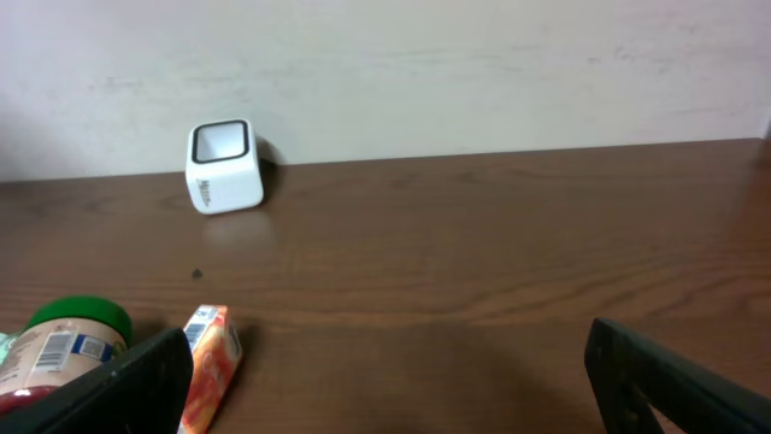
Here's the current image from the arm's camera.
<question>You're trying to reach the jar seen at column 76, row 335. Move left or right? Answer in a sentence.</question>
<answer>With the gripper as reference, the jar seen at column 76, row 335 sits to the left.</answer>
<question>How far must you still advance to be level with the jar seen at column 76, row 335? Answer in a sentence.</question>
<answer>The forward offset of the jar seen at column 76, row 335 from the gripper's fingertips along the approach axis is 4.8 in.</answer>
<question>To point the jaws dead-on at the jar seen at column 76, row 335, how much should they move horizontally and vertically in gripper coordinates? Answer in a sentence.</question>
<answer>The in-plane displacement from the gripper axis to the jar seen at column 76, row 335 amounts to 7.8 in to the left and 4.0 in down.</answer>
